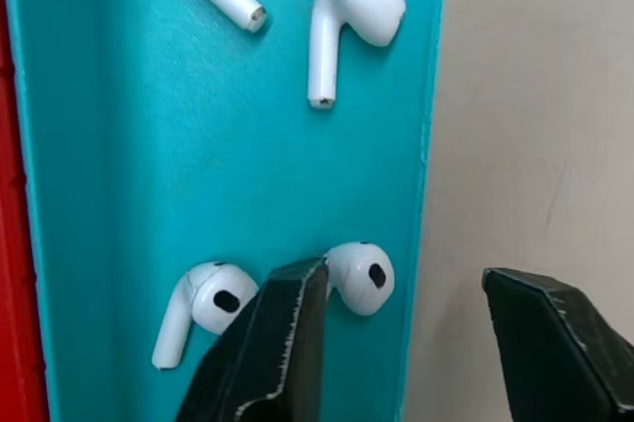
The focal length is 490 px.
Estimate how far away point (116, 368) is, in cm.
11.3
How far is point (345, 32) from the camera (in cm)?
11.0
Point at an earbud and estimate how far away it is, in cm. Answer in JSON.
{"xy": [360, 275], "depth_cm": 11.2}
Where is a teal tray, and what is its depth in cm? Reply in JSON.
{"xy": [133, 175], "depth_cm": 10.8}
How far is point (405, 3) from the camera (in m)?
0.109
